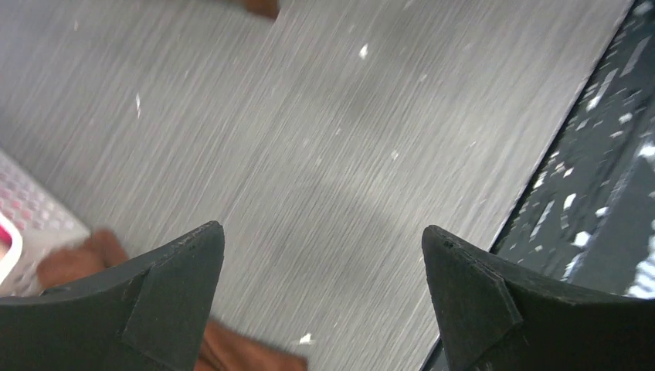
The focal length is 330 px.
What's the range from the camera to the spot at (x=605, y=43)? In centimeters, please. 29.9
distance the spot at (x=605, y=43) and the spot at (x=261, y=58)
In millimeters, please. 322
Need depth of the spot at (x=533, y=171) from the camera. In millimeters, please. 298
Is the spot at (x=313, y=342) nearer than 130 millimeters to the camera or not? no
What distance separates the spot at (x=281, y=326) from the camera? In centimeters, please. 31.2
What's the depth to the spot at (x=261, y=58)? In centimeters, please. 33.7
